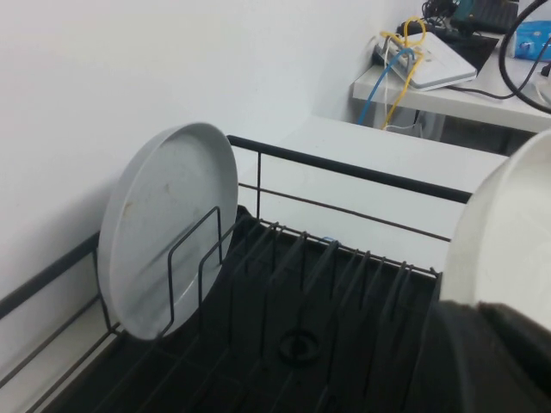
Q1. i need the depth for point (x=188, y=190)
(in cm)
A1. Close to 46.7 centimetres.

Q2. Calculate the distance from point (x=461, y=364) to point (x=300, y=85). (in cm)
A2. Approximately 76.3 centimetres.

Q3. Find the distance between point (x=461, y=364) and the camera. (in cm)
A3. Roughly 8.4 centimetres from the viewpoint.

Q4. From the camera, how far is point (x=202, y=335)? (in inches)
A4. About 18.4 inches from the camera.

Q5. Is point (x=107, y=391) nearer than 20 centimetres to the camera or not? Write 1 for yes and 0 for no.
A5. 0

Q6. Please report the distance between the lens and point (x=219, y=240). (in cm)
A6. 50.5 centimetres, roughly.

